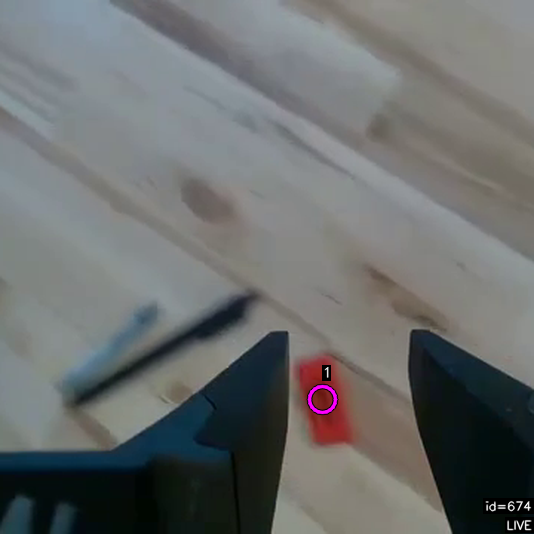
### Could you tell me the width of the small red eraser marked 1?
The small red eraser marked 1 measures 0.025 metres across.

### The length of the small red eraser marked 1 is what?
The length of the small red eraser marked 1 is about 0.050 metres.

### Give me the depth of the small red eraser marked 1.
From the look of it, the small red eraser marked 1 is 0.259 metres from the camera.

